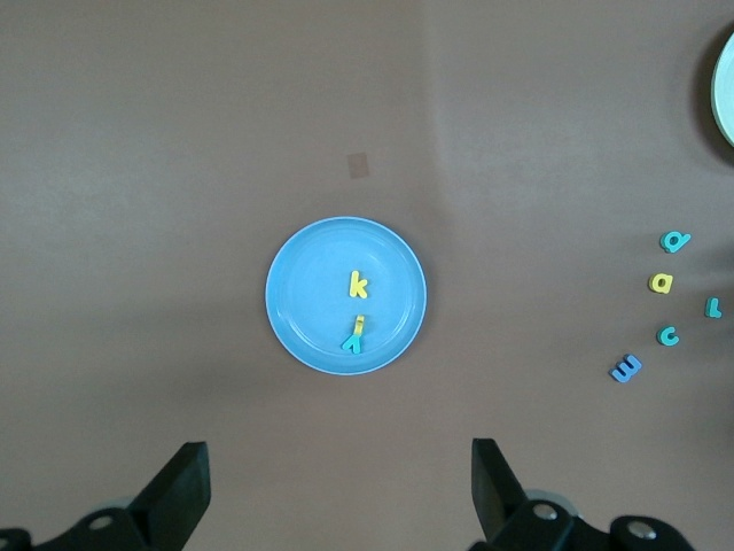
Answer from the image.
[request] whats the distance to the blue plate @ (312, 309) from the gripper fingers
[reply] approx. 41.0 centimetres
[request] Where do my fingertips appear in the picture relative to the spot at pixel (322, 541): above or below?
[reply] above
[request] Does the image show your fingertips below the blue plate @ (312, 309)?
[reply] yes
